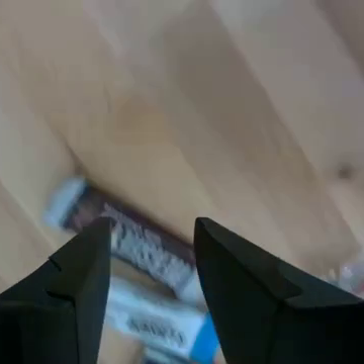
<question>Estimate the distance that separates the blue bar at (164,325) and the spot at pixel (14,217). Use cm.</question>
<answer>I'd say 9.9 cm.</answer>
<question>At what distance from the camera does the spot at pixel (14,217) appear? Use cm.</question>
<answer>The depth is 17.1 cm.</answer>
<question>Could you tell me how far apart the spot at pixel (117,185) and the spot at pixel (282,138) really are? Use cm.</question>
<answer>7.7 cm or so.</answer>
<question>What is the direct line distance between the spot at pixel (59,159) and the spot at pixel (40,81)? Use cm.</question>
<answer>About 3.8 cm.</answer>
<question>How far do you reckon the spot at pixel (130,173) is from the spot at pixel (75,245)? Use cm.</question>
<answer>8.0 cm or so.</answer>
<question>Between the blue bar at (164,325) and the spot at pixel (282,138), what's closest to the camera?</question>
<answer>Looks like the spot at pixel (282,138).</answer>
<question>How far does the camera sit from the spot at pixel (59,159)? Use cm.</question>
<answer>It's 15.8 cm away.</answer>
